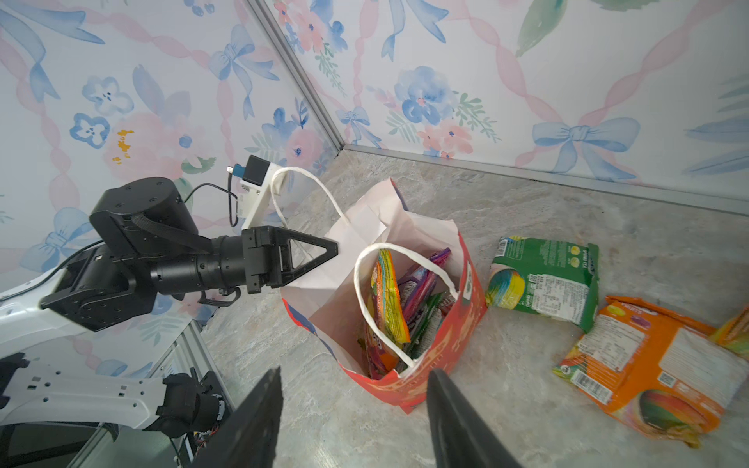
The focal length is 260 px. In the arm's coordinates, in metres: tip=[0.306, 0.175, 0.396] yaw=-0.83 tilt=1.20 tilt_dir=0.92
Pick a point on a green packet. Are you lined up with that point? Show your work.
Green packet: pixel (543, 279)
Spot straight below the gripper: (470, 444)
Offset right in the picture ≈ 0.161 m
Offset up in the picture ≈ 0.181 m
Picture right, in the arm's axes = (cos(yaw), sin(yaw)) = (cos(-0.83), sin(-0.83)) = (0.675, -0.738)
Picture up, in the arm's axes = (-sin(yaw), cos(yaw)) = (0.738, 0.675)
Move = offset right · picture right + offset up · picture up = 0.161 · (0.675, -0.738) + 0.181 · (0.738, 0.675) = (0.242, 0.003) m
New position = tip + move = (0.306, 0.175) + (0.242, 0.003) = (0.548, 0.178) m
Distance to move = √(0.242² + 0.003²) = 0.242 m
Lined up (within 0.02 m)? 0.242 ≥ 0.02, so no
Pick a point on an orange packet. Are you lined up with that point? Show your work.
Orange packet: pixel (648, 365)
Spot straight below the gripper: (470, 444)
Offset right in the picture ≈ 0.219 m
Offset up in the picture ≈ 0.061 m
Picture right, in the arm's axes = (cos(yaw), sin(yaw)) = (cos(-0.83), sin(-0.83)) = (0.675, -0.738)
Picture up, in the arm's axes = (-sin(yaw), cos(yaw)) = (0.738, 0.675)
Move = offset right · picture right + offset up · picture up = 0.219 · (0.675, -0.738) + 0.061 · (0.738, 0.675) = (0.193, -0.120) m
New position = tip + move = (0.306, 0.175) + (0.193, -0.120) = (0.499, 0.055) m
Distance to move = √(0.193² + (-0.120)²) = 0.227 m
Lined up (within 0.02 m)? 0.227 ≥ 0.02, so no
